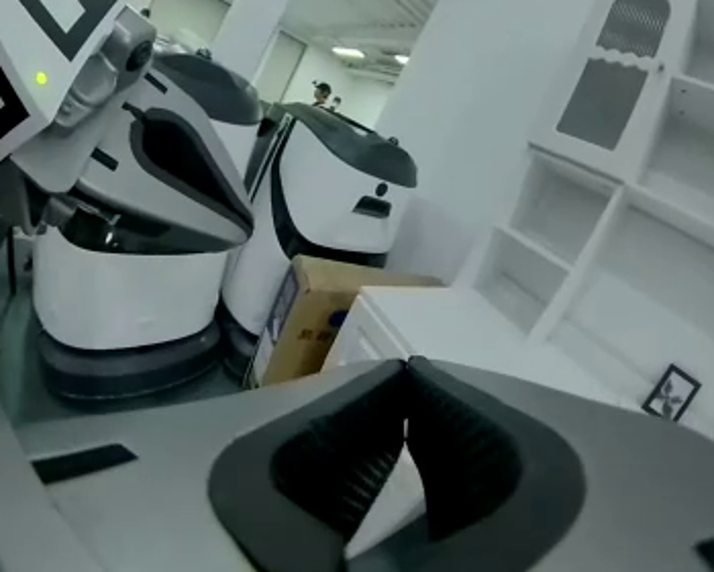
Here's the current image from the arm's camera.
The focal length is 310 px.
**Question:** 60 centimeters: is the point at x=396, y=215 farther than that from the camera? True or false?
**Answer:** true

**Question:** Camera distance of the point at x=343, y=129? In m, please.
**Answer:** 0.957

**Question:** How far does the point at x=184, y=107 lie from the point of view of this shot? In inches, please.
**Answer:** 6.3

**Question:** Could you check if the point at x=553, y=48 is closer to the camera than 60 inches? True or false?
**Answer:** true

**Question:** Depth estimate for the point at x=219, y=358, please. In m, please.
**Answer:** 1.235

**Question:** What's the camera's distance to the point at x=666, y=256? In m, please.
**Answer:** 0.652

